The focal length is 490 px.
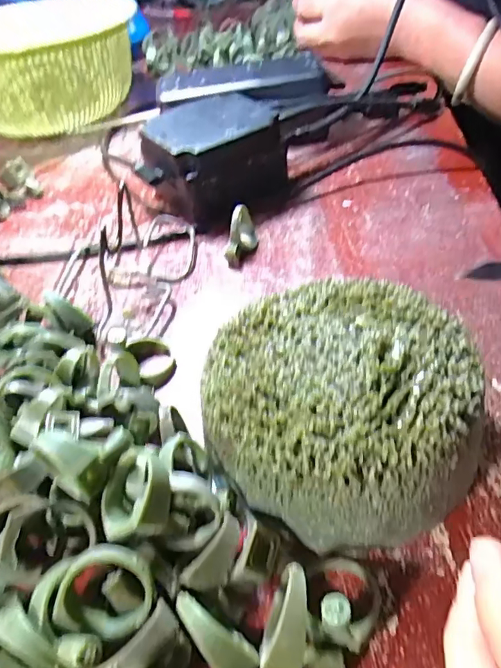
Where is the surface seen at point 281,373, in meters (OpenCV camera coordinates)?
(0.011, 0.015, 0.171)

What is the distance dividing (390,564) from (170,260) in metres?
0.224

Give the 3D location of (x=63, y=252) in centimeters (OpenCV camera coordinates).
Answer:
(-12.2, -5.2, 33.9)

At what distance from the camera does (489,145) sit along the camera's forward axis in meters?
0.551

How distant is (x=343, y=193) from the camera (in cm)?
34.8

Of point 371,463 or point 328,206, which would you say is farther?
point 328,206

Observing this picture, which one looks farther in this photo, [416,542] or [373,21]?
[373,21]

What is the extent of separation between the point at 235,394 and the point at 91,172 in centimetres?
32.8

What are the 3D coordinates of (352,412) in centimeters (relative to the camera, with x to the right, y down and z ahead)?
(3.3, 2.6, 15.4)

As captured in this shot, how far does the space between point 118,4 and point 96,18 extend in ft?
0.096

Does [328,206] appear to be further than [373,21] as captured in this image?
No

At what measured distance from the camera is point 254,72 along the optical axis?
0.394m

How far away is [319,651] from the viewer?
0.135 metres

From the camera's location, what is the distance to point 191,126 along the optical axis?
335 millimetres

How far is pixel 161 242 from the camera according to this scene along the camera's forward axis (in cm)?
33.3

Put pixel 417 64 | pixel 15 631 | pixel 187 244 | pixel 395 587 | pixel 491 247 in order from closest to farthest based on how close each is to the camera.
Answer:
1. pixel 15 631
2. pixel 395 587
3. pixel 491 247
4. pixel 187 244
5. pixel 417 64

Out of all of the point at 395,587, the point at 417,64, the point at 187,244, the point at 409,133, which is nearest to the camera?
the point at 395,587

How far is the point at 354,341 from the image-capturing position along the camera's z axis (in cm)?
17.6

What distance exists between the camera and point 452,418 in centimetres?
14.9

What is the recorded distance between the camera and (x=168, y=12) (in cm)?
75.7

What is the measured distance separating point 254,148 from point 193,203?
59 millimetres

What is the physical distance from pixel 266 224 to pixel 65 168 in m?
0.213

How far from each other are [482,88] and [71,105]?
40.7 centimetres
